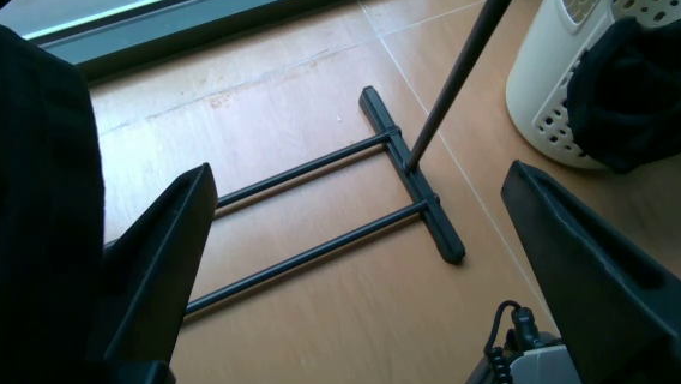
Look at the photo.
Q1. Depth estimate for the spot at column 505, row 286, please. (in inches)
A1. Roughly 26.1 in from the viewpoint.

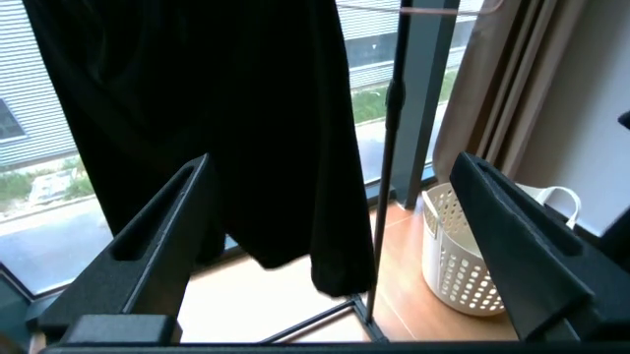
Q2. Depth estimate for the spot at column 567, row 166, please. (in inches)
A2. Roughly 48.6 in from the viewpoint.

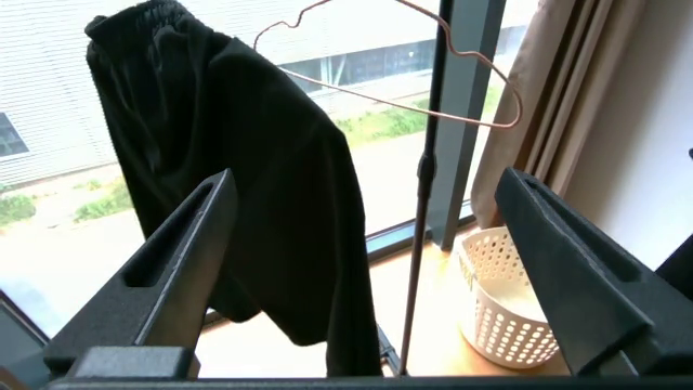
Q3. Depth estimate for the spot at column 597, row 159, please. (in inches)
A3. Roughly 50.6 in from the viewpoint.

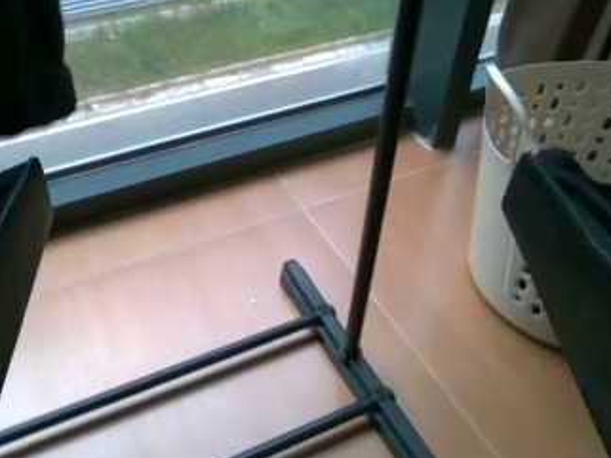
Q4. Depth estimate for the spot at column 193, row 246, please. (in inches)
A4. Roughly 40.3 in from the viewpoint.

